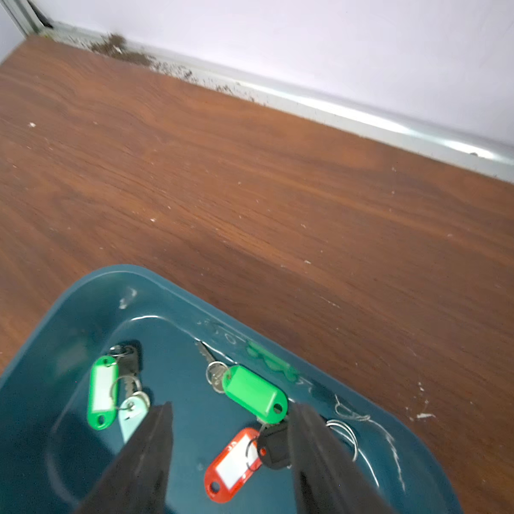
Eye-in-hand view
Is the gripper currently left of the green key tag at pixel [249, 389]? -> Yes.
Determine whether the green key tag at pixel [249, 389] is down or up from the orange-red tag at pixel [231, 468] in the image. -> Up.
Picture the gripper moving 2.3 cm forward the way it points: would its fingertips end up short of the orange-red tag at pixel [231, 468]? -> Yes.
